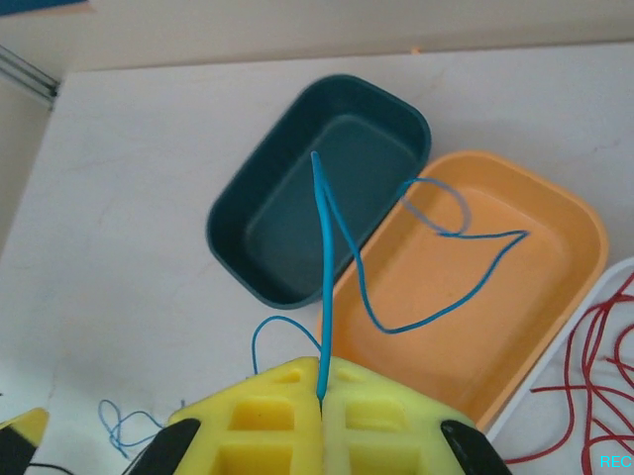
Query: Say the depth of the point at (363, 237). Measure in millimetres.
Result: roughly 364 millimeters
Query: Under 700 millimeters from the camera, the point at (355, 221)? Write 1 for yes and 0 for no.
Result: 1
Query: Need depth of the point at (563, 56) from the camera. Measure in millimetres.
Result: roughly 408 millimeters
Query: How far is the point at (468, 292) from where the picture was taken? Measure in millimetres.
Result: roughly 381 millimeters
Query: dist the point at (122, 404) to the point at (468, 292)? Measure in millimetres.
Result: roughly 434 millimeters
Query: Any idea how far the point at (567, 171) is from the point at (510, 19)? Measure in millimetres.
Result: roughly 173 millimeters
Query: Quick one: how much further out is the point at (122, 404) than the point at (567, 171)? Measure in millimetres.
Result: roughly 105 millimeters
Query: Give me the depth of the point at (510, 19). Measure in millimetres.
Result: roughly 407 millimeters
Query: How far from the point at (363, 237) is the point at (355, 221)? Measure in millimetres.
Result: roughly 76 millimeters
